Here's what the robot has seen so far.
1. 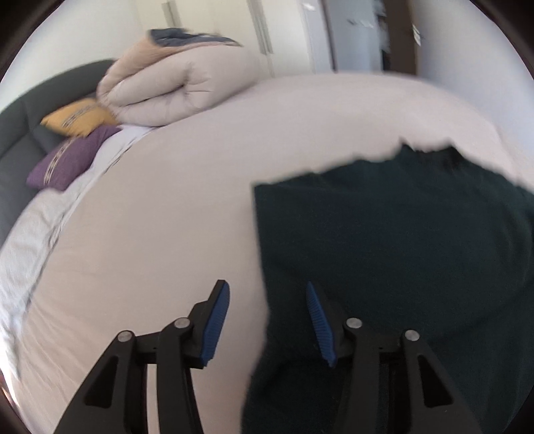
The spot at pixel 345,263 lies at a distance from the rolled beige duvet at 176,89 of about 87 cm.
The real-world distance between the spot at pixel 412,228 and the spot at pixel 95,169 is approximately 85 cm.
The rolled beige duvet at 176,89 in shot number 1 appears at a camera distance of 62 cm.
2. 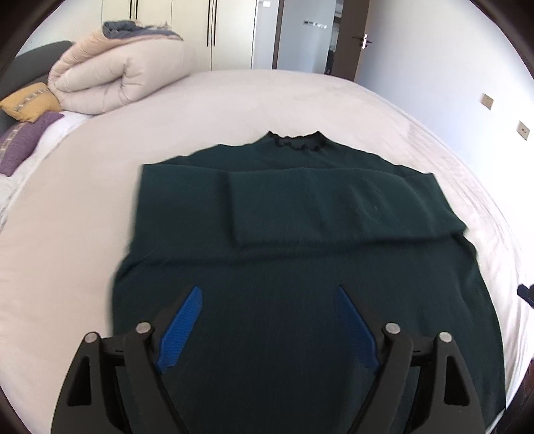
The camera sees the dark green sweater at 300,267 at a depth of 18 cm.
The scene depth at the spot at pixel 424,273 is 18 cm.
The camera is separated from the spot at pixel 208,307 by 15 cm.
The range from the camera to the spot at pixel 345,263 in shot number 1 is 12 cm.
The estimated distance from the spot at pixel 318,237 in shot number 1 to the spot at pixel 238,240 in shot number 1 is 7 cm.
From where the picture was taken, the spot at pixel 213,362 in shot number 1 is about 11 cm away.
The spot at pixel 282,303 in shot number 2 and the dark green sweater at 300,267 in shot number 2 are 4 cm apart.
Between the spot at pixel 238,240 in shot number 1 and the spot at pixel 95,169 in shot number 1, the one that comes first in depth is the spot at pixel 238,240 in shot number 1.
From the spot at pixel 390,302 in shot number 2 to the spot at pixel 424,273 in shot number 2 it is 7 cm.
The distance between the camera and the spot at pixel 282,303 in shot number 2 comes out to 15 cm.
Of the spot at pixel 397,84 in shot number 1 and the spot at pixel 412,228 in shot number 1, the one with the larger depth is the spot at pixel 397,84 in shot number 1.
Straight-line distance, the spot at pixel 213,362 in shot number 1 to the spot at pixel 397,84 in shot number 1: 93 cm.
